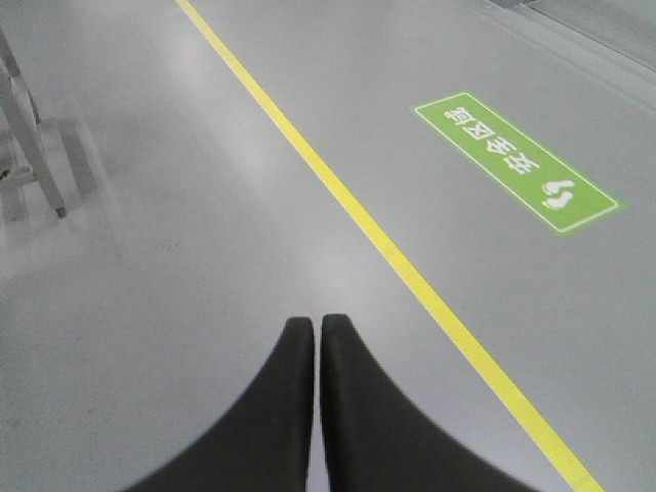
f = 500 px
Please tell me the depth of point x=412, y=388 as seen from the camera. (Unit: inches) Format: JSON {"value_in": 45.7}
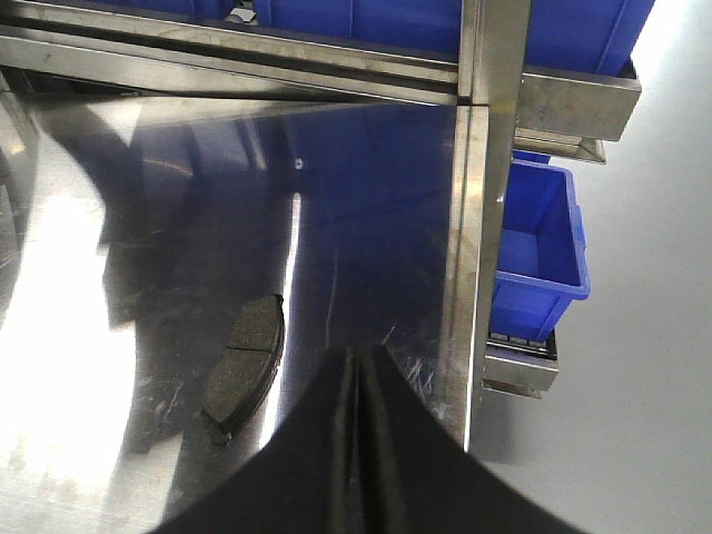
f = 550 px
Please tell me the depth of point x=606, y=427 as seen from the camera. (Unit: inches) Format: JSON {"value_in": 44.7}
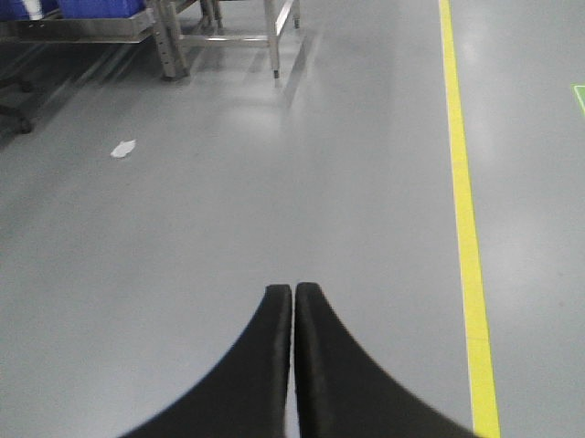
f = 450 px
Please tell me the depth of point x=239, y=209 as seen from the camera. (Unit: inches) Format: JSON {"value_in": 62.2}
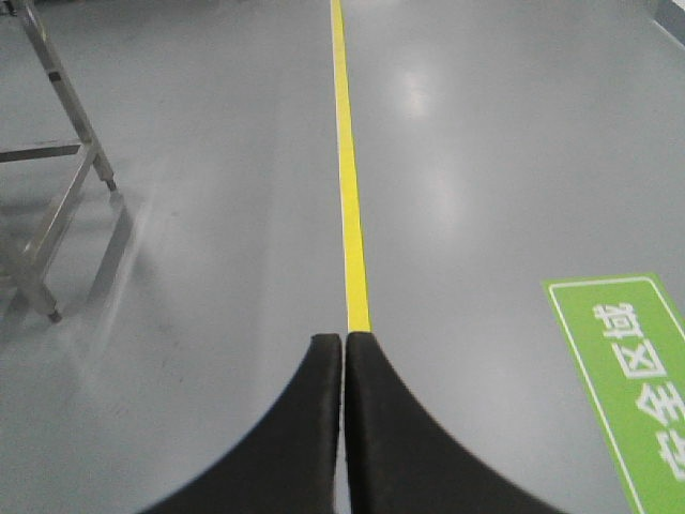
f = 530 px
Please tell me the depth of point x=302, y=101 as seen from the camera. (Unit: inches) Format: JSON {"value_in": 74.8}
